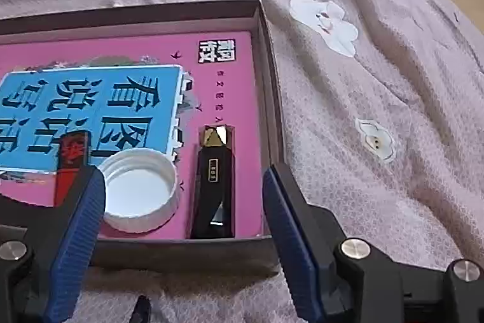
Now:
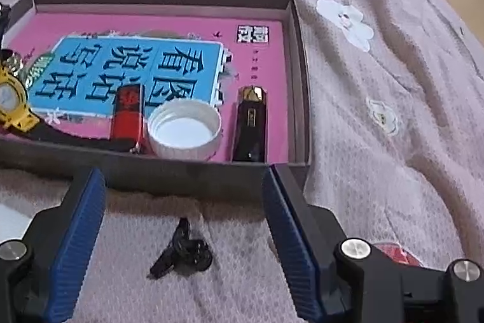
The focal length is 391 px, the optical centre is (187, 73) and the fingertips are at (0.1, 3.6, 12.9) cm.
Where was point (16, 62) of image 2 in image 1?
out of view
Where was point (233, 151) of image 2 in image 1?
[193, 215]
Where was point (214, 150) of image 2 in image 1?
[173, 211]
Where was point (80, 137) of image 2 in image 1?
[20, 203]
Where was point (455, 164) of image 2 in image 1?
[465, 190]
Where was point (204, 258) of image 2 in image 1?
out of view
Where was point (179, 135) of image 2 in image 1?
[131, 193]
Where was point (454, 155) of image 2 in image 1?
[463, 179]
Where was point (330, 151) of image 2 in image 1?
[315, 199]
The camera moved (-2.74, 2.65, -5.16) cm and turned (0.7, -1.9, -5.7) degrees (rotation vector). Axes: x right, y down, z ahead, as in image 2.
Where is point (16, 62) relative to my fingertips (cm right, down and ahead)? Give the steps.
In image 1: out of view, so can't triangulate
Depth ≈ 32.1 cm
Right of the camera ≈ -15.1 cm
Down from the camera ≈ -1.0 cm
From the fingertips = (right, down, depth) - fingertips = (-15.1, -1.0, 32.1) - (0.1, 3.6, 12.9) = (-15.2, -4.6, 19.2) cm
Would the fingertips close on that exact spot? no
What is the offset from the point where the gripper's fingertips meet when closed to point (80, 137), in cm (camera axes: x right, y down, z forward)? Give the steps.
In image 1: (20, 203)
Lens distortion: too large to triangulate
Depth ≈ 27.6 cm
Right of the camera ≈ -7.8 cm
Down from the camera ≈ 4.7 cm
From the fingertips = (right, down, depth) - fingertips = (-7.8, 4.7, 27.6) - (0.1, 3.6, 12.9) = (-7.9, 1.1, 14.7) cm
Would the fingertips close on that exact spot? no
